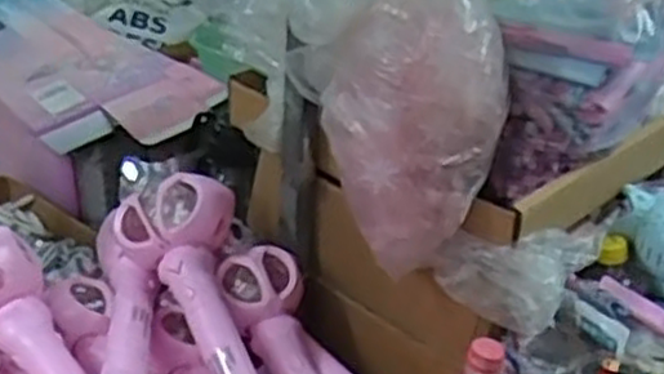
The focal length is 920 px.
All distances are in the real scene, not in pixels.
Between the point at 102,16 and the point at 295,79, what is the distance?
121.4cm

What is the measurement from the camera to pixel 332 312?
961 mm

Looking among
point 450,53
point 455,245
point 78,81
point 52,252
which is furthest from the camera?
point 78,81

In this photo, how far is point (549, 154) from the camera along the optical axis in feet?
2.698

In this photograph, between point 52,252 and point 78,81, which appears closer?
point 52,252

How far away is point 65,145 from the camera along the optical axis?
115.2 cm

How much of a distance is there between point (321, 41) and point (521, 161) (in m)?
0.211

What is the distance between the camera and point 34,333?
2.565 ft

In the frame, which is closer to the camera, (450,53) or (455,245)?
(450,53)

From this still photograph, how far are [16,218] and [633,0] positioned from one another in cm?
86.1

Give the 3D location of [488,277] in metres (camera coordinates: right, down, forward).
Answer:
(0.134, 0.078, 0.787)

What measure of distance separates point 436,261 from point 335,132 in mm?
149

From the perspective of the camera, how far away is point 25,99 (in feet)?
3.858

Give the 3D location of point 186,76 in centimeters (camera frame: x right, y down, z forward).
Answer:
(-19.6, -14.9, 122.9)

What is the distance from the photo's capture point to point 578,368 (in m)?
0.803

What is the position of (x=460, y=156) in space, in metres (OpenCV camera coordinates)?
(0.105, -0.025, 0.746)

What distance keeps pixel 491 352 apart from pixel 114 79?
697mm

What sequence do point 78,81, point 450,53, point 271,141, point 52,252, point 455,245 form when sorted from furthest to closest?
point 78,81, point 52,252, point 271,141, point 455,245, point 450,53

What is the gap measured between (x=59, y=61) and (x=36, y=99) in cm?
9.7

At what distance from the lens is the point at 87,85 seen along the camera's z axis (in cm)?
121.5

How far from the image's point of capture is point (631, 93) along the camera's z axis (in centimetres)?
78.5

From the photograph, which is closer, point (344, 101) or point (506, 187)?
point (344, 101)

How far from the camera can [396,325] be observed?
0.888 metres
